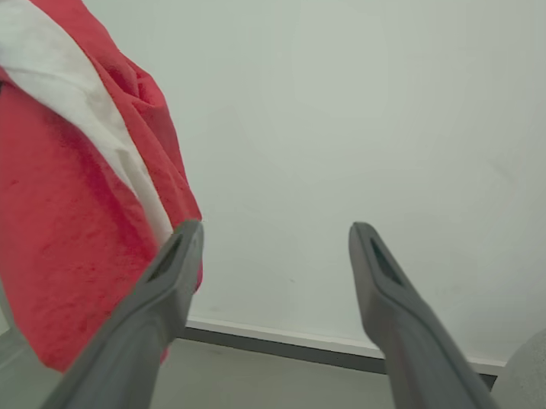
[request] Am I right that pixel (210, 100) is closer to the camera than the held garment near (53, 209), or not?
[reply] nope
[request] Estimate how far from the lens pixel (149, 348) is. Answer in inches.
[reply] It's about 3.0 in away.
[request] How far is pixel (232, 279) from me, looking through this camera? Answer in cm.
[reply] Looks like 80.2 cm.
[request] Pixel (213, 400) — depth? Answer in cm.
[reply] Its depth is about 74.0 cm.
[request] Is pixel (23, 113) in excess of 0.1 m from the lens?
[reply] yep
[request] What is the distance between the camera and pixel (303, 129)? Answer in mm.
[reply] Roughly 634 mm.
